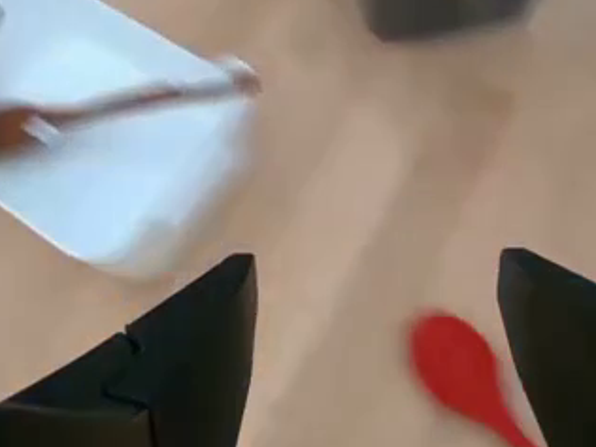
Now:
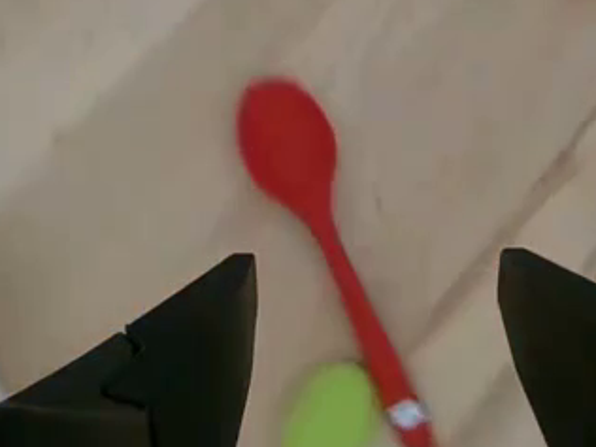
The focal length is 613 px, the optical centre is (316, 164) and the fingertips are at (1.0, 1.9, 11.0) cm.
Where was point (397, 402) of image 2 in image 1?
out of view
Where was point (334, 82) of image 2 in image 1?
[474, 300]
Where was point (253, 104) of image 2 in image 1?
[417, 335]
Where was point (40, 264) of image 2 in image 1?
out of view
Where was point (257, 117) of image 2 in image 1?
[424, 345]
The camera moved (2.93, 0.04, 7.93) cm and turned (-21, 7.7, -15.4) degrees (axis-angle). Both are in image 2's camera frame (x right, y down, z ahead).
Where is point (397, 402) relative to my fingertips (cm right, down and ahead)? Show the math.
In image 1: out of view, so can't triangulate
Depth ≈ 29.4 cm
Right of the camera = (x - centre x) · depth / focal length = (397 - 316) · 29.4 / 613 = 3.9 cm
Down from the camera = (y - centre y) · depth / focal length = (402 - 164) · 29.4 / 613 = 11.4 cm
Offset = (right, down, depth) - fingertips = (3.9, 11.4, 29.4) - (1.0, 1.9, 11.0) = (2.9, 9.5, 18.4) cm
Would the fingertips close on that exact spot? no
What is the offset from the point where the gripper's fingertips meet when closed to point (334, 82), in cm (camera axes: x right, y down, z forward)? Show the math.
In image 1: (474, 300)
Lens distortion: small
With the camera's turn undone = (474, 300) rotated by (21, -7.7, 15.4) degrees = (376, 99)
Shift in x = 376 - 334 = 42 px
Pixels from centre = 376 - 316 = 60 px
Depth = (focal length · move right - pixels from centre · move ahead) / shift = (613 · 2.93 - 60 · 7.93) / 42 = (1796.09 - 475.8) / 42 = 1320.29 / 42 = 31.4 cm
Right of the camera = (x - centre x) · depth / focal length = (334 - 316) · 31.4 / 613 = 0.9 cm
Down from the camera = (y - centre y) · depth / focal length = (82 - 164) · 31.4 / 613 = -4.2 cm
Offset = (right, down, depth) - fingertips = (0.9, -4.2, 31.4) - (1.0, 1.9, 11.0) = (-0.1, -6.1, 20.4) cm
Would the fingertips close on that exact spot? no
